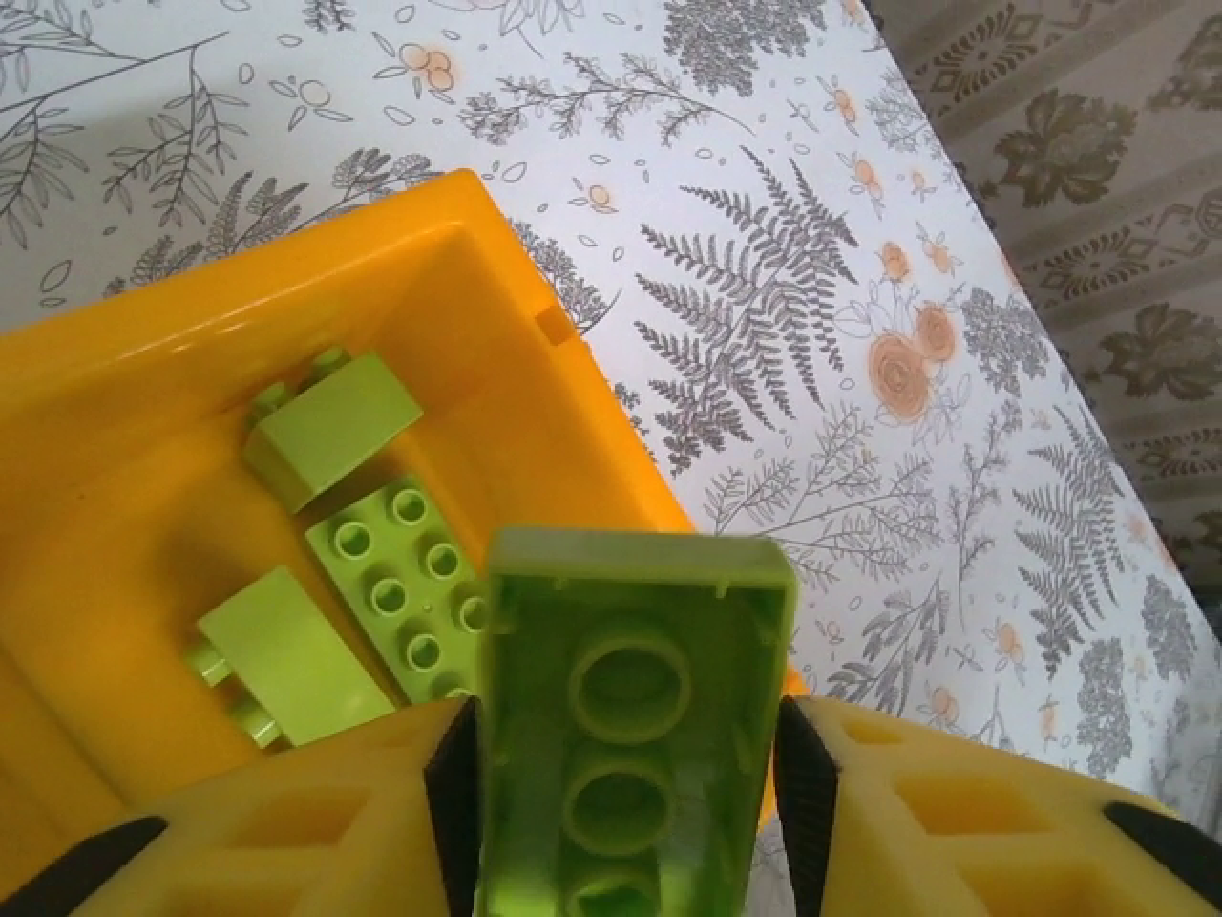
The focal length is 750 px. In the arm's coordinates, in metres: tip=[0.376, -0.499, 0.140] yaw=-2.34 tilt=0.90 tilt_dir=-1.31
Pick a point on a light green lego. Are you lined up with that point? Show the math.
Light green lego: pixel (270, 639)
Where the gripper would land, going straight down: (631, 731)
Error right in the picture ≈ -0.033 m
Error up in the picture ≈ 0.014 m
Picture right, in the arm's axes = (cos(yaw), sin(yaw)) = (cos(-2.34), sin(-2.34)) = (-0.696, -0.718)
Picture up, in the arm's axes = (-sin(yaw), cos(yaw)) = (0.718, -0.696)
Move = error right × picture right + error up × picture up = -0.033 × (-0.696, -0.718) + 0.014 × (0.718, -0.696) = (0.033, 0.014) m
Target = tip + move = (0.376, -0.499) + (0.033, 0.014) = (0.409, -0.485) m
Length of the move = √(0.033² + 0.014²) = 0.036 m
Lined up (within 0.02 m)? 0.036 ≥ 0.02, so no
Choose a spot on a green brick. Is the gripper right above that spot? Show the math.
Green brick: pixel (634, 650)
Where the gripper would land, going straight down: (631, 731)
Error right in the picture ≈ -0.009 m
Error up in the picture ≈ 0.009 m
Picture right, in the arm's axes = (cos(yaw), sin(yaw)) = (cos(-2.34), sin(-2.34)) = (-0.696, -0.718)
Picture up, in the arm's axes = (-sin(yaw), cos(yaw)) = (0.718, -0.696)
Move = error right × picture right + error up × picture up = -0.009 × (-0.696, -0.718) + 0.009 × (0.718, -0.696) = (0.013, 0.000) m
Target = tip + move = (0.376, -0.499) + (0.013, 0.000) = (0.389, -0.499) m
Length of the move = √(0.013² + 0.000²) = 0.013 m
Lined up (within 0.02 m)? 0.013 < 0.02, so yes
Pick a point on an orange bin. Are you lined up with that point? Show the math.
Orange bin: pixel (138, 520)
Where the gripper would land, going straight down: (631, 731)
Error right in the picture ≈ -0.059 m
Error up in the picture ≈ 0.041 m
Picture right, in the arm's axes = (cos(yaw), sin(yaw)) = (cos(-2.34), sin(-2.34)) = (-0.696, -0.718)
Picture up, in the arm's axes = (-sin(yaw), cos(yaw)) = (0.718, -0.696)
Move = error right × picture right + error up × picture up = -0.059 × (-0.696, -0.718) + 0.041 × (0.718, -0.696) = (0.071, 0.014) m
Target = tip + move = (0.376, -0.499) + (0.071, 0.014) = (0.447, -0.485) m
Length of the move = √(0.071² + 0.014²) = 0.072 m
Lined up (within 0.02 m)? 0.072 ≥ 0.02, so no
